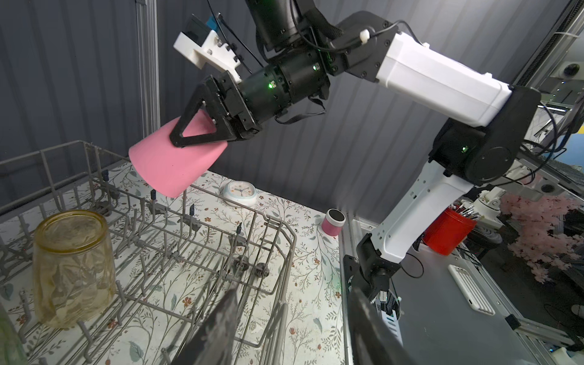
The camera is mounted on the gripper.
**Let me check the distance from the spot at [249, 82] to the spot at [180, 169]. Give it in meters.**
0.136 m.

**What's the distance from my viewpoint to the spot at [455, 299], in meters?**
0.589 m.

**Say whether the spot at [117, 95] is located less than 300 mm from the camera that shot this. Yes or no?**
No.

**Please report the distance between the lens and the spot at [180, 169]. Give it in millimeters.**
262 mm.

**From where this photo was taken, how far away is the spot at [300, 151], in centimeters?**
70.1 cm.

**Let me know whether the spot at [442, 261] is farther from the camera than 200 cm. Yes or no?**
No.

